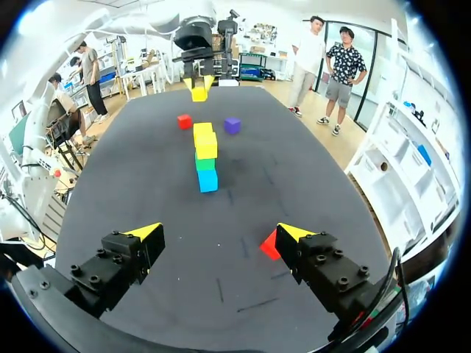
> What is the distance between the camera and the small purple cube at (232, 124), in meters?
The small purple cube at (232, 124) sits about 0.374 meters away.
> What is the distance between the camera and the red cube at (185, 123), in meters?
The red cube at (185, 123) sits about 0.396 meters away.
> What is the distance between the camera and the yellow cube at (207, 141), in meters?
The yellow cube at (207, 141) sits about 0.218 meters away.
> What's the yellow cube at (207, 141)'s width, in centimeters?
About 2.9 centimeters, judging by the image.
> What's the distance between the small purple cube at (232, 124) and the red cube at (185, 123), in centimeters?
Roughly 12.8 centimeters in a straight line.
